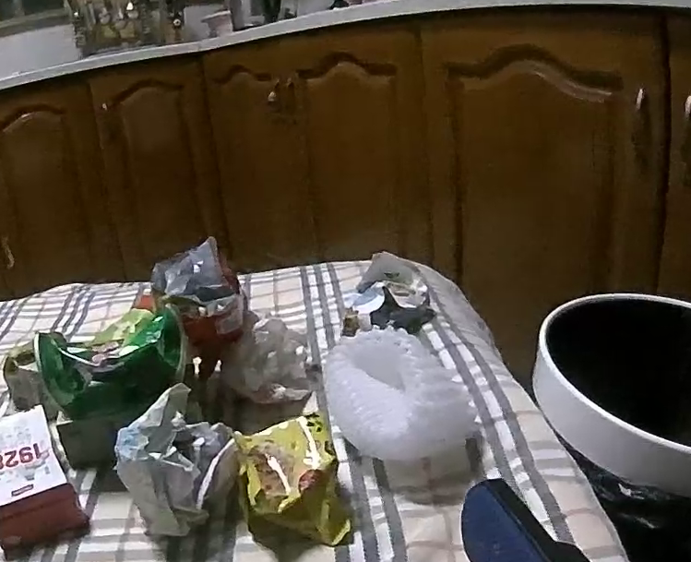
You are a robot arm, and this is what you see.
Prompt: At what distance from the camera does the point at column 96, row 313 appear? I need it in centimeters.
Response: Maybe 50.4 cm.

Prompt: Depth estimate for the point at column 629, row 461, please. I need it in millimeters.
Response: 244 mm or so.

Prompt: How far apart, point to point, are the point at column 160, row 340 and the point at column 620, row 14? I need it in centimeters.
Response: About 67.9 cm apart.

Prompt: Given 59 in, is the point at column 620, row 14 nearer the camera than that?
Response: yes

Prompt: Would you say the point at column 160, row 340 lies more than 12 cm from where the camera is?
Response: yes

